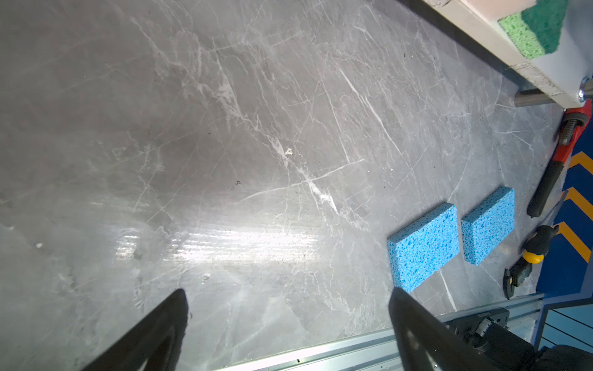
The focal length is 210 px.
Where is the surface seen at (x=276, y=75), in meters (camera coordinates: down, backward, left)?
(-0.084, -0.176, 0.011)

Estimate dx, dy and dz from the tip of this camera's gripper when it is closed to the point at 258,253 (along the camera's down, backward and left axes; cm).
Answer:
(1.1, -9.6, 2.9)

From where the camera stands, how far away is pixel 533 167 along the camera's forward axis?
399mm

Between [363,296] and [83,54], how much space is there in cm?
32.6

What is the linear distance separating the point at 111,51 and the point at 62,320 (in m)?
0.17

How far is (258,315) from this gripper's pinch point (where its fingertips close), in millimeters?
130

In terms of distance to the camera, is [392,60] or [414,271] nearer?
[392,60]

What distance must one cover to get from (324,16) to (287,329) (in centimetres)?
28.7

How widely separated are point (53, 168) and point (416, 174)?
0.34m

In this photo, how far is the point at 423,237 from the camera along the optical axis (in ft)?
0.87

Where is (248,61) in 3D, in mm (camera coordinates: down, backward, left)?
(-90, -165, 33)

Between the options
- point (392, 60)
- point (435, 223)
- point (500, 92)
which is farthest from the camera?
point (500, 92)

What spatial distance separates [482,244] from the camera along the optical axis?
1.076 feet

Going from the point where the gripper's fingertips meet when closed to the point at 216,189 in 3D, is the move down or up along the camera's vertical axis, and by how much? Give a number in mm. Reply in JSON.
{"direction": "up", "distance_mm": 45}

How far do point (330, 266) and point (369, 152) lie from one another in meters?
0.12

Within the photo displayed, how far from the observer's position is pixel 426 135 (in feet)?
0.86

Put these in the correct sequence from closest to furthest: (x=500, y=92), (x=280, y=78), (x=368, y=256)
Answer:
1. (x=280, y=78)
2. (x=368, y=256)
3. (x=500, y=92)

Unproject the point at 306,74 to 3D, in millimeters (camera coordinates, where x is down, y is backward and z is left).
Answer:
(-90, -186, -15)

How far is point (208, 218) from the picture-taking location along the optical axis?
16.9 centimetres

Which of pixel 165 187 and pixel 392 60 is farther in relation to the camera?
pixel 392 60

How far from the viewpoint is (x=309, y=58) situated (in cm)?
18.5

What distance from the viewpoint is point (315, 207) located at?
0.688ft

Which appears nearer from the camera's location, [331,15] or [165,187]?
[165,187]

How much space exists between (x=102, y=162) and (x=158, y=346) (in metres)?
0.12

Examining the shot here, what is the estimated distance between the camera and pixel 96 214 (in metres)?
0.14

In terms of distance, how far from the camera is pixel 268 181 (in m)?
0.19

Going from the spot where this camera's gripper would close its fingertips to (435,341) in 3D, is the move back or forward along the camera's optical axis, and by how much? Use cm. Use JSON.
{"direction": "back", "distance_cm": 2.6}
